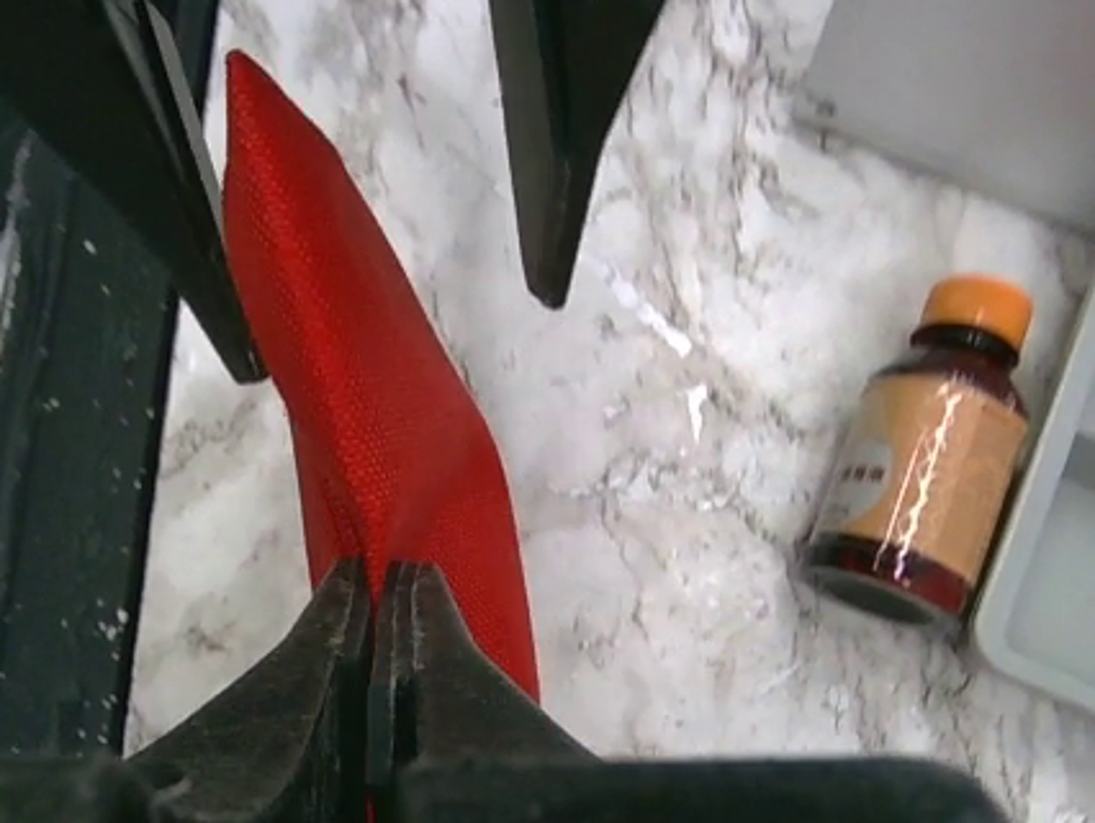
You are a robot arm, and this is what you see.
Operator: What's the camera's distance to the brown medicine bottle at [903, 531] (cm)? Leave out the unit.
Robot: 26.3
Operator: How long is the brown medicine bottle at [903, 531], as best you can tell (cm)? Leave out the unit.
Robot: 10.2
